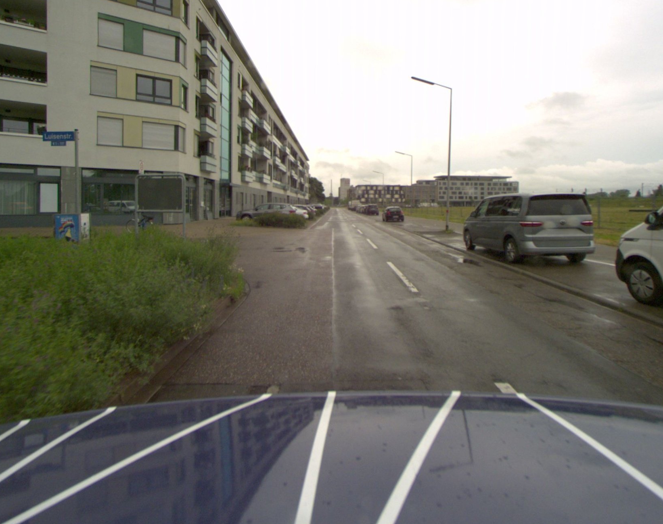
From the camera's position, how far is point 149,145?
70.6ft

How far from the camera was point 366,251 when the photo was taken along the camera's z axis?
40.7 feet

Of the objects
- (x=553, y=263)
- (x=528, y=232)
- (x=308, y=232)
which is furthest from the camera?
(x=308, y=232)

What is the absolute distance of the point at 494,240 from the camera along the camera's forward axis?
10766 millimetres

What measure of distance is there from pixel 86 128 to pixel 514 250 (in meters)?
22.1

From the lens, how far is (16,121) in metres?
20.3

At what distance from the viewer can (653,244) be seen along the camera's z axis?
5540mm

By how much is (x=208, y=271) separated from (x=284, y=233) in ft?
48.5

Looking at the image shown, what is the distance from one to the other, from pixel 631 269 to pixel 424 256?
5.88 metres

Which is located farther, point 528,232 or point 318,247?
point 318,247

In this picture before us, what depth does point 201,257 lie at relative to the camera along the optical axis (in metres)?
6.06

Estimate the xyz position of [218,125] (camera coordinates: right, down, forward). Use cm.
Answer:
(-941, -1132, 2915)

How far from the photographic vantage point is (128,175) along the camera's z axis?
2134 cm

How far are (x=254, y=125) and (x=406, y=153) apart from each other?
68.1ft

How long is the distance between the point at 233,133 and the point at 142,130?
13545 millimetres

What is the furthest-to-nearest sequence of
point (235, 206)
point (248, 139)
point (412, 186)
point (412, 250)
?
point (412, 186) → point (248, 139) → point (235, 206) → point (412, 250)

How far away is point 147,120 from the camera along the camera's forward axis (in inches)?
832

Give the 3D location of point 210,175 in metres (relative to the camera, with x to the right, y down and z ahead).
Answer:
(-9.48, -6.78, 28.17)

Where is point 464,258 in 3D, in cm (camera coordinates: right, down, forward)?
(420, -14, 1174)

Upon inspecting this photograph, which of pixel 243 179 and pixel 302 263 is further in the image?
pixel 243 179

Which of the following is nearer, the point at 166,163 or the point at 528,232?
the point at 528,232

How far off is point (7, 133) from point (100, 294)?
838 inches

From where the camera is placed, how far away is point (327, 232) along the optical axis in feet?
67.8
